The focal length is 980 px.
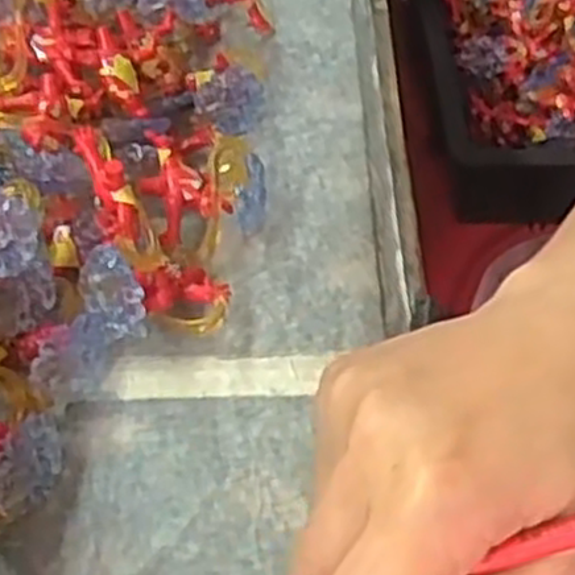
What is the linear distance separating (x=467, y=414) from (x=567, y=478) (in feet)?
0.082

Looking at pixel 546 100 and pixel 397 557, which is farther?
pixel 546 100

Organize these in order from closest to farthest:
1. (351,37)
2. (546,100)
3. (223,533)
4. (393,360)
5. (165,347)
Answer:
(393,360) → (223,533) → (165,347) → (351,37) → (546,100)

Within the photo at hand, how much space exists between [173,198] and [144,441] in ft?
0.339

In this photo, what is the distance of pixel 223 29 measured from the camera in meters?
0.517

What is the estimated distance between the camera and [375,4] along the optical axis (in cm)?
54.9

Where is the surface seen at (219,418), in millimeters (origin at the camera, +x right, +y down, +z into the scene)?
(-26, 49, 368)

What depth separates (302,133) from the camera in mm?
462

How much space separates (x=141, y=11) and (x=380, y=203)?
142 mm

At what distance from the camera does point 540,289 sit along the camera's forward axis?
0.264 m

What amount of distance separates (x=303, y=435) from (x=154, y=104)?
0.166m

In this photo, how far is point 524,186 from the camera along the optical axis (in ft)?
2.421

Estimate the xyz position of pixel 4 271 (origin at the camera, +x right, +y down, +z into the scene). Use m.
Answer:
(-0.104, -0.006, 0.354)

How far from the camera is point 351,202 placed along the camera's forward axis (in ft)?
1.434

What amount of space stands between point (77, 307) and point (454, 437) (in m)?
0.216

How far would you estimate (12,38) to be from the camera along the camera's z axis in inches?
16.37

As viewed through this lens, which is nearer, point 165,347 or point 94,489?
point 94,489

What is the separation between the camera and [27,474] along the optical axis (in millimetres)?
334

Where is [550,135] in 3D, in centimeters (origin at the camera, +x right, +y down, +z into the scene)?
(20.5, -11.9, 77.1)

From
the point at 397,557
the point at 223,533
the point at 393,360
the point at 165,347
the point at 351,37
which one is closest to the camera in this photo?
the point at 397,557

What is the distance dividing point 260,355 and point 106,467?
0.074m

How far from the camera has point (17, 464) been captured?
330 mm

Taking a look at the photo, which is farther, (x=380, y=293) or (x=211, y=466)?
(x=380, y=293)
